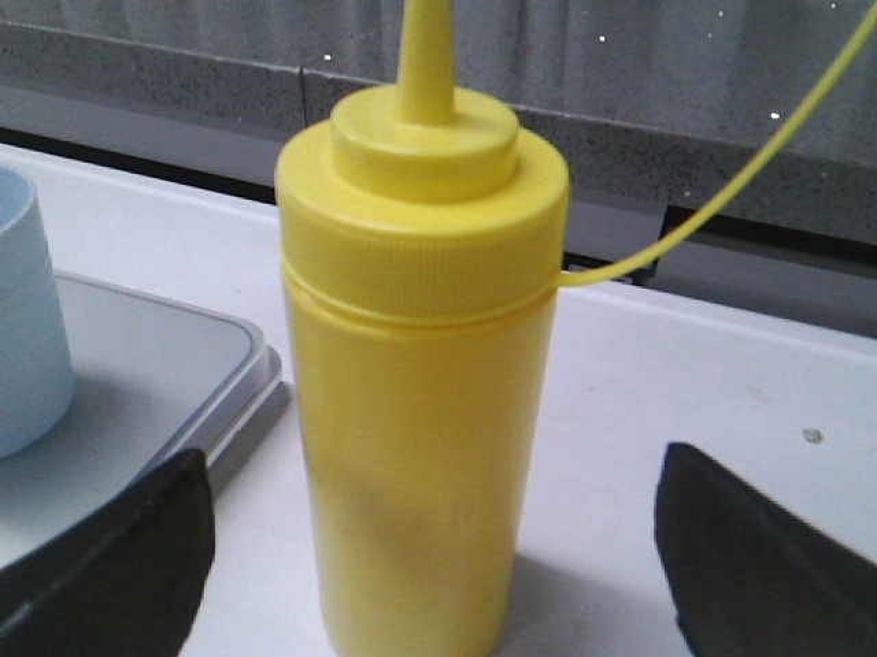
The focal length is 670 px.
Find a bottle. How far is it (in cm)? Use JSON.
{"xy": [421, 204], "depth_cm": 12.4}
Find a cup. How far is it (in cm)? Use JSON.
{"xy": [34, 355], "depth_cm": 22.2}
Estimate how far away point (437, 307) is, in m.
0.125
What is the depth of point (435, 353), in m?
0.131
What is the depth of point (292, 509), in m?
0.264
